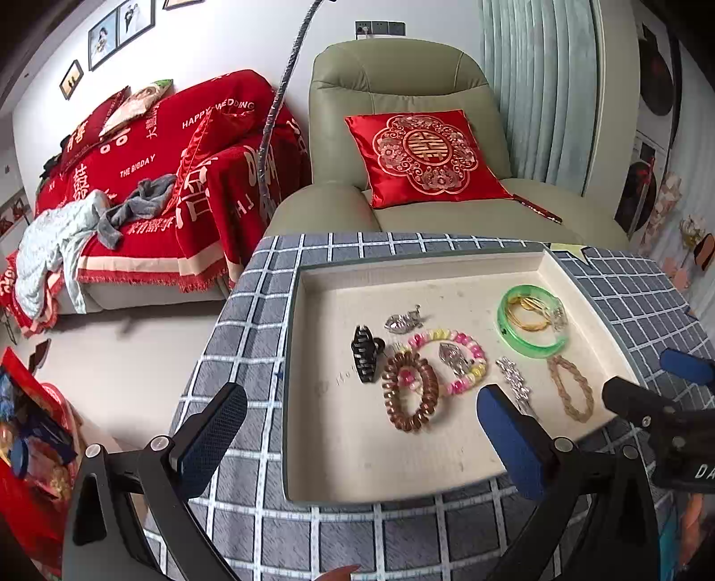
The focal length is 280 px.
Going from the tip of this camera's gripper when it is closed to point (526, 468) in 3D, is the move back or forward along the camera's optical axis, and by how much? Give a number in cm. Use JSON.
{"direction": "back", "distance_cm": 7.1}

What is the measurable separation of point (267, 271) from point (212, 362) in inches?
4.60

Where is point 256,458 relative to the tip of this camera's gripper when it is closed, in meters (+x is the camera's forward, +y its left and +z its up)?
(0.009, 0.062, -0.057)

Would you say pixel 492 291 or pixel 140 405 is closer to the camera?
pixel 492 291

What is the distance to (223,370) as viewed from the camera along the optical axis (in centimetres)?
18.2

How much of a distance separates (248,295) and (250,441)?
13.9 cm

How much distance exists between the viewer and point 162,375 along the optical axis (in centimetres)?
67.0

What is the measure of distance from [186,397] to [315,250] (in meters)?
0.198

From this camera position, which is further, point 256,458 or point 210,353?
point 210,353

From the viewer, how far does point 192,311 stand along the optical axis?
852 mm

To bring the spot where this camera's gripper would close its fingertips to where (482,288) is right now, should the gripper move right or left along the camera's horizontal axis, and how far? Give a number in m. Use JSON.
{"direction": "right", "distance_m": 0.114}

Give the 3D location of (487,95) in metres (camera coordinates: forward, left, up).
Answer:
(0.531, -0.347, 0.573)

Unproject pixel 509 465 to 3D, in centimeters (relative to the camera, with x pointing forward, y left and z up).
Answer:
(6.9, -4.8, -5.2)

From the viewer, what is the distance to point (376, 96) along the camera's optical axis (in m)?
0.532

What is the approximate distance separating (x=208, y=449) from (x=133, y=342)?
1.040m

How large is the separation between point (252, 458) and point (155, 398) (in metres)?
0.745

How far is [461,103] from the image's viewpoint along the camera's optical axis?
20.44 inches

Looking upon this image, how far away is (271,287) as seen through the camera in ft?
0.827

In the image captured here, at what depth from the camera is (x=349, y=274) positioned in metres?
0.240

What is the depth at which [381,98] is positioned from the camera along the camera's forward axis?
0.526m

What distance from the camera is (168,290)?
715 millimetres

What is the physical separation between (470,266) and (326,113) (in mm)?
596

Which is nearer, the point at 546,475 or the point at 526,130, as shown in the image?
the point at 546,475

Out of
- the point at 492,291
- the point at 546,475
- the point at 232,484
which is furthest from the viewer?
the point at 492,291

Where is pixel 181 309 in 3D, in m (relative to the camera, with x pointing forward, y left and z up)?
(0.861, 0.660, -0.014)

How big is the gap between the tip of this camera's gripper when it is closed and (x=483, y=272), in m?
0.179

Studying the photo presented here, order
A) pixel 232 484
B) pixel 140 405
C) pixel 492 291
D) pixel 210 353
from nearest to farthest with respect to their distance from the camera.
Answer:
pixel 232 484 < pixel 210 353 < pixel 492 291 < pixel 140 405
